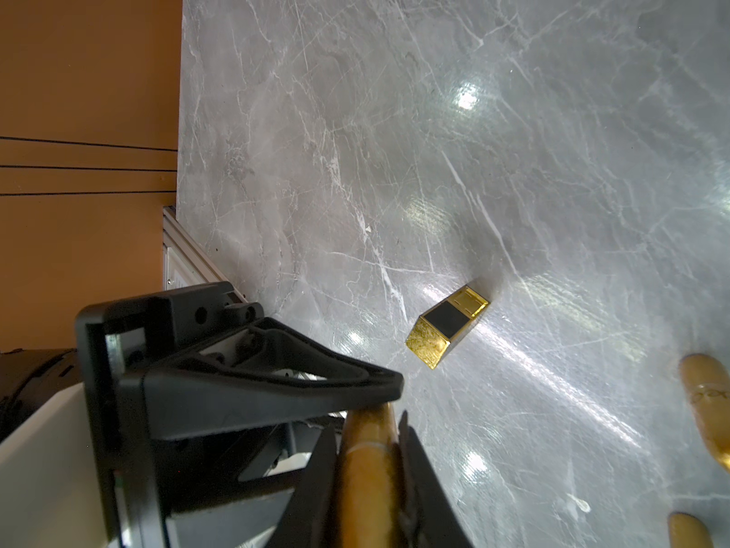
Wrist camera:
Operator: Pixel (211,110) and pixel (588,399): which of them is farther from the lens? Tell me briefly.
Robot: pixel (211,110)
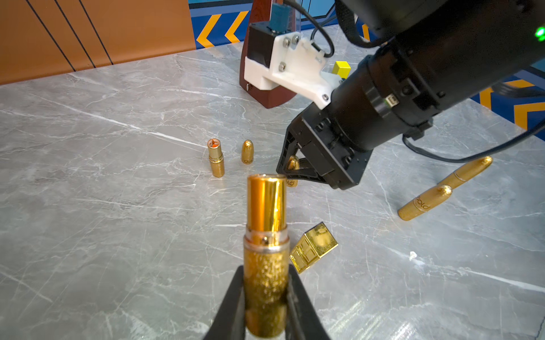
Operator: Pixel (264,224) and pixel (275,114): which of them is farther from the lens? Tell me briefly.
Robot: pixel (275,114)
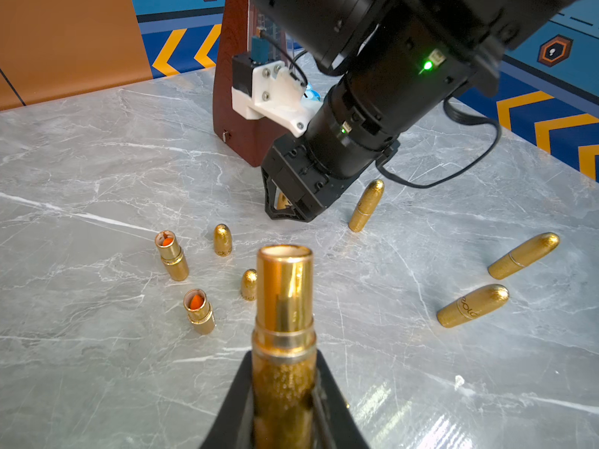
Operator: Pixel (528,313) and pixel (491,430): which of them is farther from the lens? Tell me briefly.
Robot: pixel (528,313)
